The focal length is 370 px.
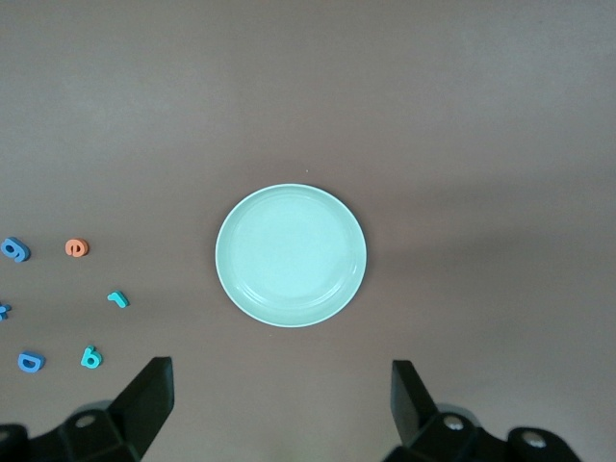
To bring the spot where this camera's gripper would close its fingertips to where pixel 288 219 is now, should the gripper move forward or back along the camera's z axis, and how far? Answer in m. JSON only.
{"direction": "forward", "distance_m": 0.333}

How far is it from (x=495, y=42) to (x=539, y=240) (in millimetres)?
265

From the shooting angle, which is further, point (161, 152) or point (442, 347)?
point (442, 347)

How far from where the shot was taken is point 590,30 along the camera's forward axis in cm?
44.5

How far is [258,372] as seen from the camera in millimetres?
564

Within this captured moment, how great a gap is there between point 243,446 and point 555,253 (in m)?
0.559

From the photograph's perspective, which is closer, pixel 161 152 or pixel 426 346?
pixel 161 152

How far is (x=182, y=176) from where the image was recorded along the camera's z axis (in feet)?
1.592

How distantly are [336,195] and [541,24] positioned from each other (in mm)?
320

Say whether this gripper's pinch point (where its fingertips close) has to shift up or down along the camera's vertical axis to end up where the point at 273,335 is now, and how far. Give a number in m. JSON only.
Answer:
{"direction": "down", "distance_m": 0.091}

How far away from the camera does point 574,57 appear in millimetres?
452

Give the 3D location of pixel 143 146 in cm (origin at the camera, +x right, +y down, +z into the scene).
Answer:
(-21.3, -11.0, 47.5)

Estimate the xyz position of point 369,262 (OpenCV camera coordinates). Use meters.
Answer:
(0.081, 0.041, 0.517)

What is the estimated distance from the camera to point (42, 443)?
0.337 feet

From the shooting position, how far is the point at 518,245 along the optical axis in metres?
0.512

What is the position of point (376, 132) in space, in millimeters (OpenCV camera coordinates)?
(84, -127, 473)

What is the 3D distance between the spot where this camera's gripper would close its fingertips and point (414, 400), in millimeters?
64

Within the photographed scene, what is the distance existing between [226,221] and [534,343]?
18.99 inches

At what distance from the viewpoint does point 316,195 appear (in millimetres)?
479

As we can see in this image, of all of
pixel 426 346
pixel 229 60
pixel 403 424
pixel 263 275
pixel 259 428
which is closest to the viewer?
pixel 403 424

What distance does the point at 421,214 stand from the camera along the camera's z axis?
50.0cm

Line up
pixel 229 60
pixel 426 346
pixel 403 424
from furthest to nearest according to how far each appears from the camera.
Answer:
1. pixel 426 346
2. pixel 229 60
3. pixel 403 424

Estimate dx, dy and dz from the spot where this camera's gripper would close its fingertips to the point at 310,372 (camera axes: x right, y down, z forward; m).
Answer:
(0.011, 0.152, 0.400)

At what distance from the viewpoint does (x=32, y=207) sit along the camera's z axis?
0.494 meters

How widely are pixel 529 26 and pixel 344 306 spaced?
424 millimetres

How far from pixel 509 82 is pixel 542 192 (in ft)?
0.498

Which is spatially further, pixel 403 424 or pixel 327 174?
pixel 327 174
